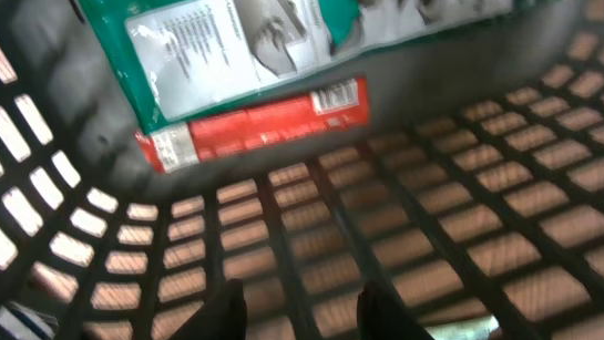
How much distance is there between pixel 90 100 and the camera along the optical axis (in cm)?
21.9

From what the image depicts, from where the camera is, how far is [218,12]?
8.04 inches

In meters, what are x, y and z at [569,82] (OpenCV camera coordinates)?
(0.189, -0.062, 0.254)

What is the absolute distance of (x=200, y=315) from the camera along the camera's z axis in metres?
0.07

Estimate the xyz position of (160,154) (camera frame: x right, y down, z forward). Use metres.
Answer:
(-0.095, -0.010, 0.240)

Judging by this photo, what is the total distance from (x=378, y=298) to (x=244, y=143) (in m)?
0.18

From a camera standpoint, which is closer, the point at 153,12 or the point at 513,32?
the point at 153,12

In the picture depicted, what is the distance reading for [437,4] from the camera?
0.755 ft

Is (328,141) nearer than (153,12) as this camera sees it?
No

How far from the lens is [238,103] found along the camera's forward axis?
0.758ft

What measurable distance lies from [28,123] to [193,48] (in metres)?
0.10

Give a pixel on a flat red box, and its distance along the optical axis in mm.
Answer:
(257, 122), 241 mm

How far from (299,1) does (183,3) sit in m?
0.07

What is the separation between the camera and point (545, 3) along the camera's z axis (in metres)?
0.25

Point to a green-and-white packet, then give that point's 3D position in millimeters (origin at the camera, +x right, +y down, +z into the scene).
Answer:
[273, 28], at (-17, -85, 214)

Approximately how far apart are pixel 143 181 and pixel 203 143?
0.05 m

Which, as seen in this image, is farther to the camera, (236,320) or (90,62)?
(90,62)

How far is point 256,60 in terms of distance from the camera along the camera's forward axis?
220 mm

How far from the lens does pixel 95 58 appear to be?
0.21 m
